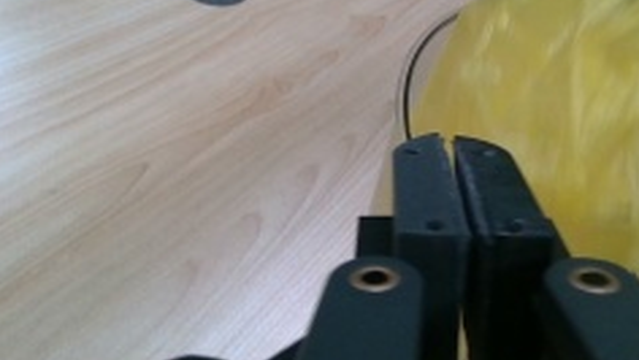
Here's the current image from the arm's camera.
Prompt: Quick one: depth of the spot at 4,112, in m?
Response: 0.334 m

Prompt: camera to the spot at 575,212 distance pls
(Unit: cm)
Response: 14.2 cm

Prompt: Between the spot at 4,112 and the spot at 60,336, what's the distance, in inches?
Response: 5.4 in

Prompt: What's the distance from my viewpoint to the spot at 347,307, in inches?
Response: 2.7 in

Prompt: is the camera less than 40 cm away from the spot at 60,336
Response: yes

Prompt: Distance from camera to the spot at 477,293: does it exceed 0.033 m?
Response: yes

